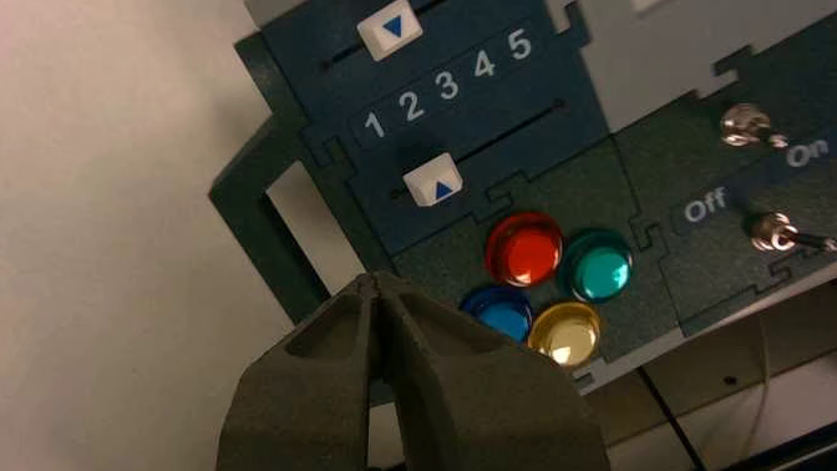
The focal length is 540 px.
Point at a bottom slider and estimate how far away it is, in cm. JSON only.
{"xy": [432, 181], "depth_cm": 19.3}
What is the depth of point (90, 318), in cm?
30.4
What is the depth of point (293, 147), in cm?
19.7
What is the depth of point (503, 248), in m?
0.212
